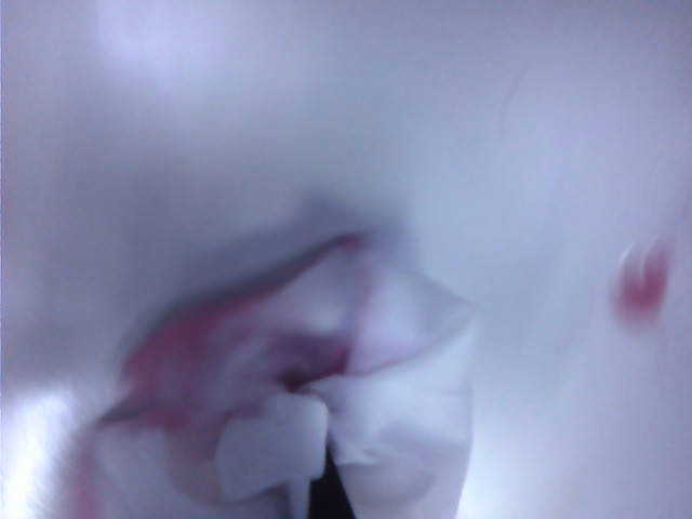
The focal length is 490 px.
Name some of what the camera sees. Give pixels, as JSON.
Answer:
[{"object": "cherry juice", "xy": [641, 282]}]

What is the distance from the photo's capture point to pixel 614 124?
0.350 ft

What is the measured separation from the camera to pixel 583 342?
11.5 centimetres

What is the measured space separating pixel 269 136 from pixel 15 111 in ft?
0.138

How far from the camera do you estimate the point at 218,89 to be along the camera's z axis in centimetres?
8.9

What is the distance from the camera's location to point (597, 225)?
111 millimetres

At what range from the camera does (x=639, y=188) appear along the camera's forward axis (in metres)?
0.111

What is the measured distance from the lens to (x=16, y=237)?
87mm

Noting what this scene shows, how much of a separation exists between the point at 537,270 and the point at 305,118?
0.199 feet

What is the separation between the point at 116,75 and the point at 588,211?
0.323ft

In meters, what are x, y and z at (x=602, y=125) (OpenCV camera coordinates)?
(0.054, -0.028, 0.106)

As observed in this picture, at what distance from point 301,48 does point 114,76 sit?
3.3cm

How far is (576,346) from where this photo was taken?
114 mm

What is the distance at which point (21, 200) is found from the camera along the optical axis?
3.38 inches

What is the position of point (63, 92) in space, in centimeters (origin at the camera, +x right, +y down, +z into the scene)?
(-4.9, -2.8, 8.3)
